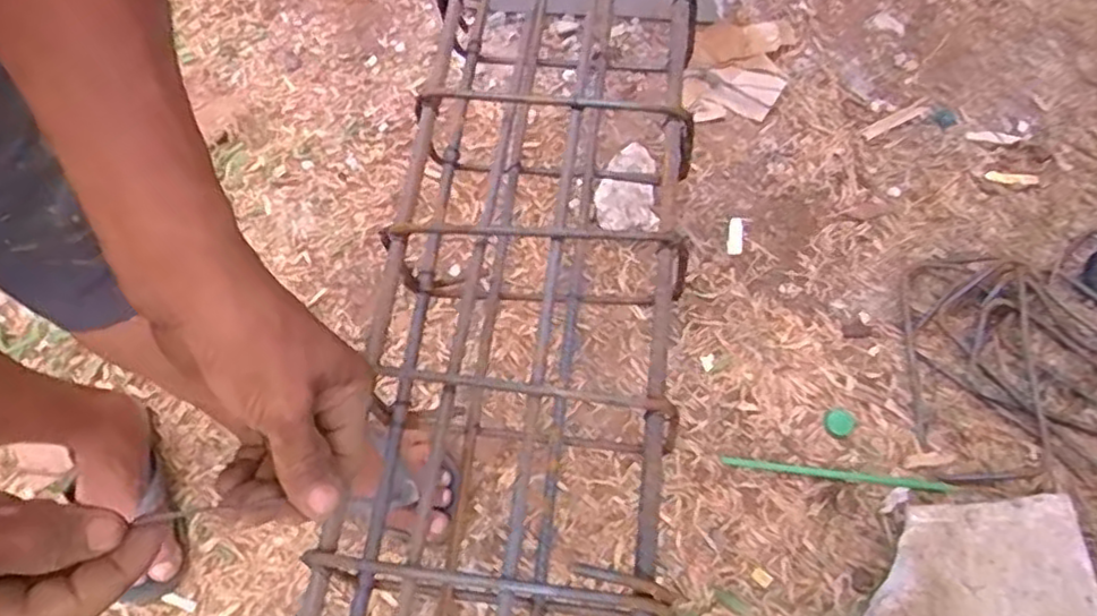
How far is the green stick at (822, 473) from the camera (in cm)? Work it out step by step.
Opposite edges: (720, 462), (954, 488)
Actual size: about 25.0 cm
Size in pixels = sqrt((954 - 720)^2 + (488 - 462)^2) = 235 px
Focal length: about 750 px
Distance = focal length * actual size / size in pixels = 750 * 25.0 / 235 = 79.8 cm
